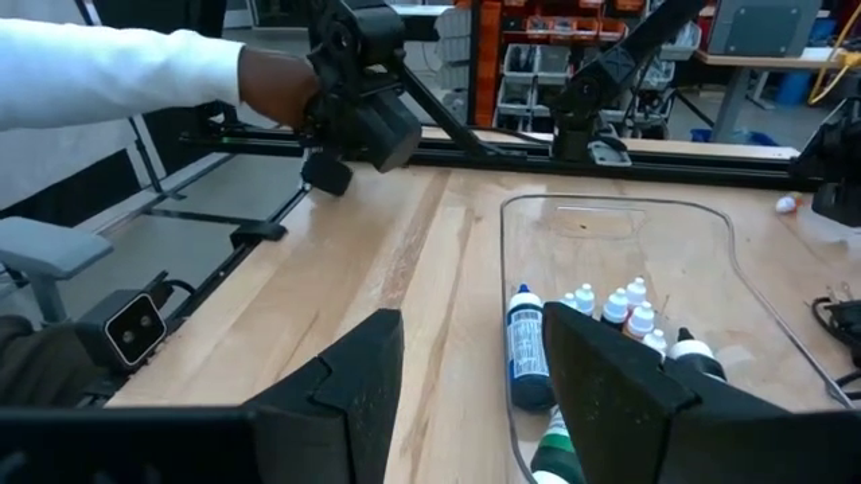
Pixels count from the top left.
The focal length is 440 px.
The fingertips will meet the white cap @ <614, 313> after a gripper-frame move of 127 millimetres to the right, 108 millimetres down and 195 millimetres forward.
